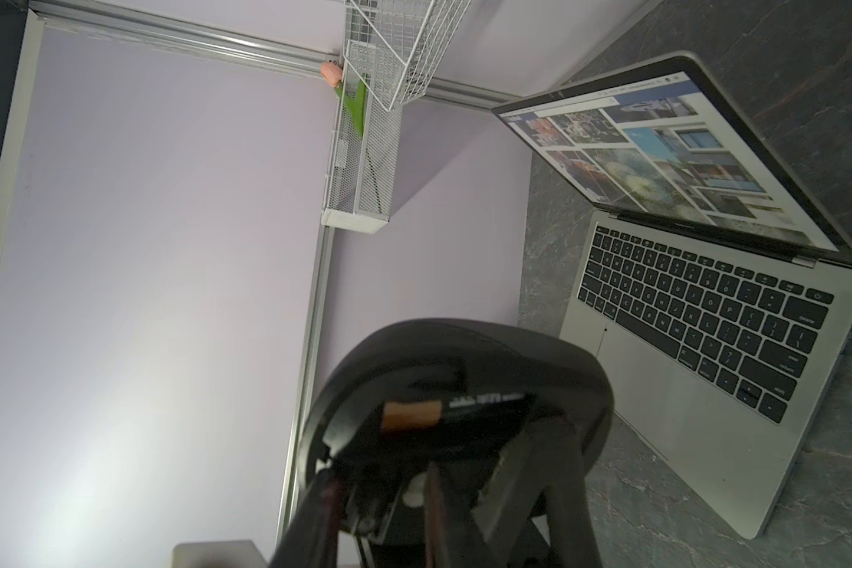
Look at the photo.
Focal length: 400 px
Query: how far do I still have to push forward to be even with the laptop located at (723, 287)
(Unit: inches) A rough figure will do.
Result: About 10 inches along the axis.
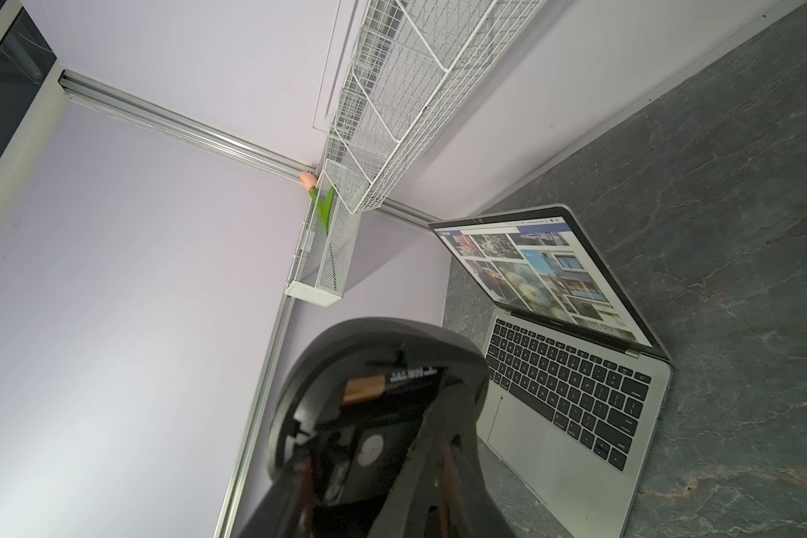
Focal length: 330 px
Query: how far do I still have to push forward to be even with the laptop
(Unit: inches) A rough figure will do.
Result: About 11 inches along the axis.
